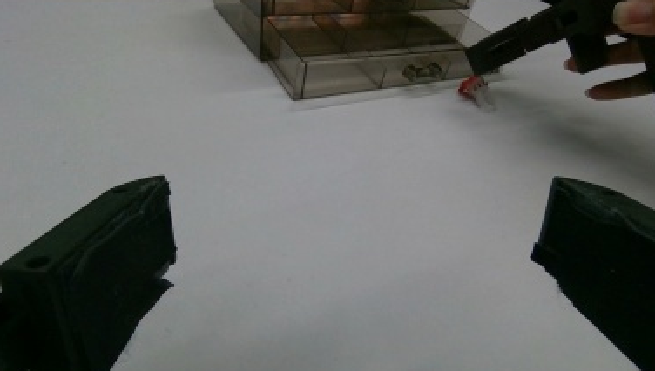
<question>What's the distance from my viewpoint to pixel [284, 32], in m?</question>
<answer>0.309 meters</answer>
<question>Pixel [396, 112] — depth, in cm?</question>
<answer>29.5 centimeters</answer>
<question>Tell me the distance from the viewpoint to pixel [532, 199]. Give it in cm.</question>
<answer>24.3 centimeters</answer>
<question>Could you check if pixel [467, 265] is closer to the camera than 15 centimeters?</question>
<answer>no</answer>
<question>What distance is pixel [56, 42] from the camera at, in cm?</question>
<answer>28.8 centimeters</answer>
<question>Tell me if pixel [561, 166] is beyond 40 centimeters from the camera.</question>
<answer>no</answer>
